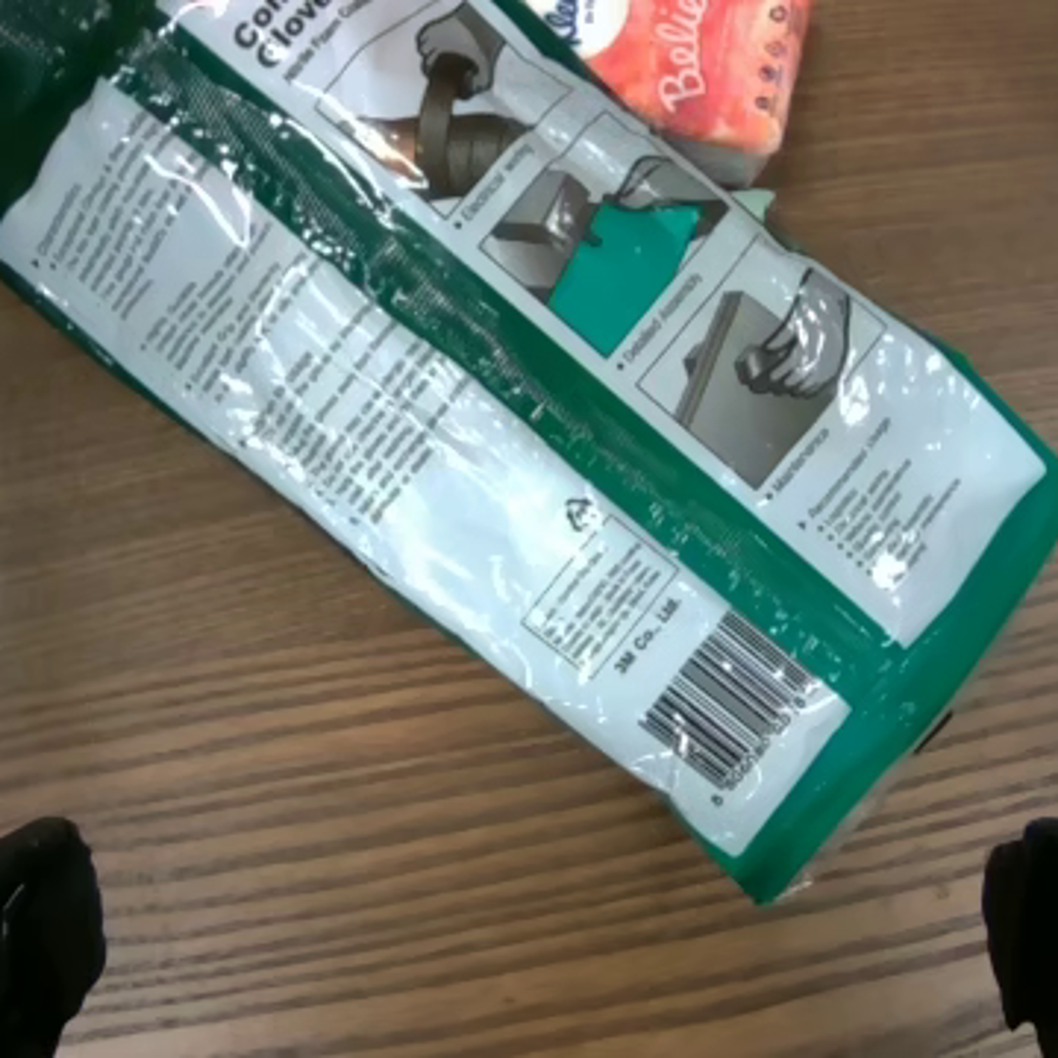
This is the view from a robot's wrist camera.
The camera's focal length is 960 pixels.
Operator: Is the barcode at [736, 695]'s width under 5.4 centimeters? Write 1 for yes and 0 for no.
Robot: 1
